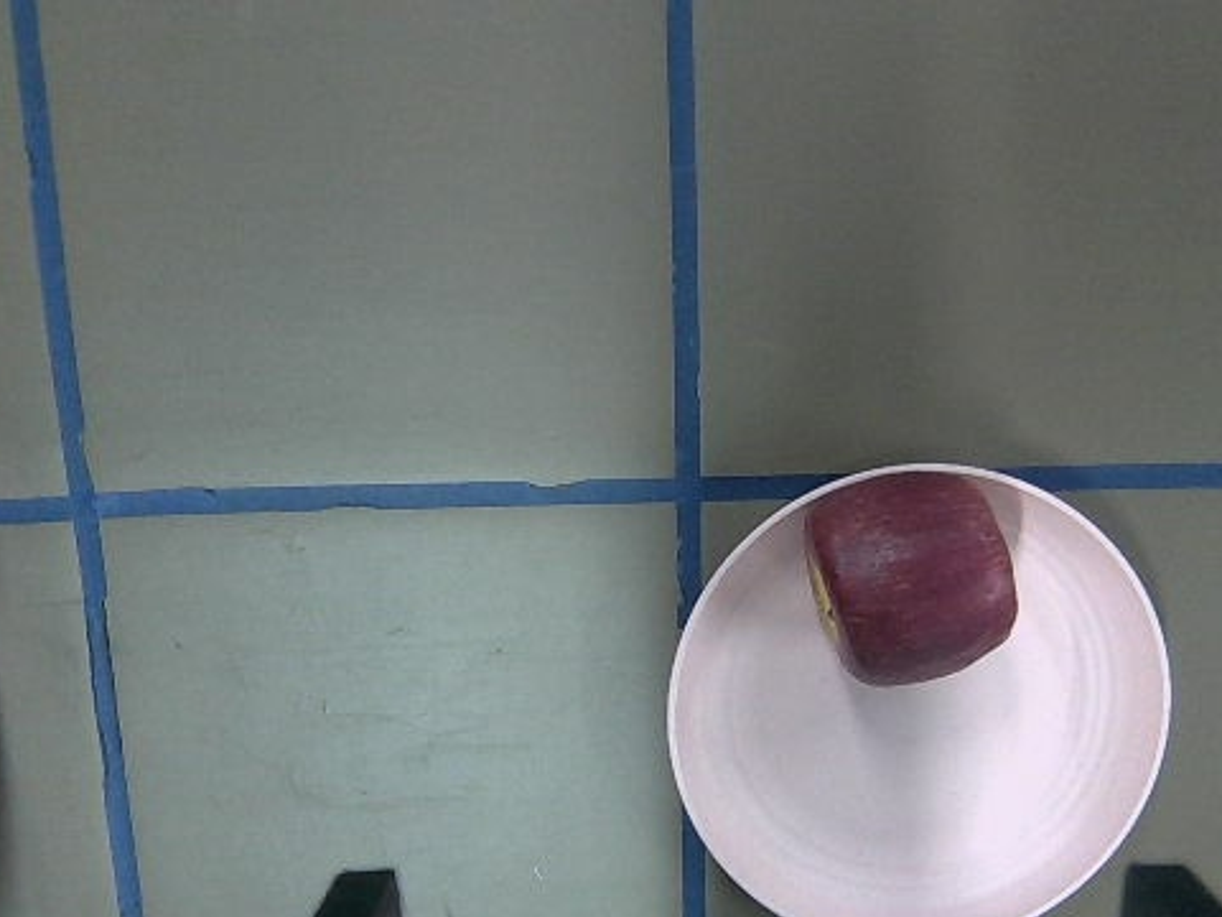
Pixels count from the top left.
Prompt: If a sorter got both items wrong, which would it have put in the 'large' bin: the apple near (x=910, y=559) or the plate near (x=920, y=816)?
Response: the apple

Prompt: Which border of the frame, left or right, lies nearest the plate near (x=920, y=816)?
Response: right

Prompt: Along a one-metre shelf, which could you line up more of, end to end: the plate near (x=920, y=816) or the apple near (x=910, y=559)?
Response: the apple

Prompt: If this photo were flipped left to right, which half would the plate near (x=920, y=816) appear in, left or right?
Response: left

